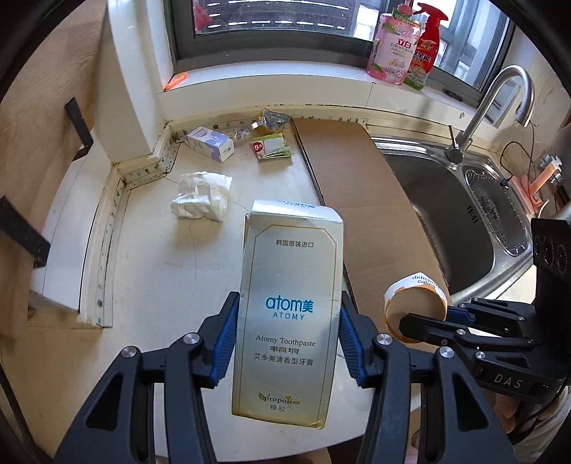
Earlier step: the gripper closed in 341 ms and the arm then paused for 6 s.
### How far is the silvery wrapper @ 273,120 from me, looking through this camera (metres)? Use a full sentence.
The scene depth at the silvery wrapper @ 273,120 is 0.348 meters.

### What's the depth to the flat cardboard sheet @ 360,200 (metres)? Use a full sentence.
The scene depth at the flat cardboard sheet @ 360,200 is 0.328 meters.

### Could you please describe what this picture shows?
A black gripper holds a white and gold box above a pale counter with a crumpled tissue, small packages and a brown sheet, beside a metal sink under a window.

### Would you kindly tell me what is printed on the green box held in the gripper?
The held box is white and gold, not green; it reads "atom美".

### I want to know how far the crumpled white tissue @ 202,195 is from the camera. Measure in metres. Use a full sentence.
From the viewpoint of this photo, the crumpled white tissue @ 202,195 is 0.270 meters away.

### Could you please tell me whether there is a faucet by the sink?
Yes, there is a faucet by the sink.

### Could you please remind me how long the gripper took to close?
The gripper took 341 ms to close.

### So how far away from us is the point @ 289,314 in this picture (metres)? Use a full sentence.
The point @ 289,314 is at a depth of 0.103 meters.

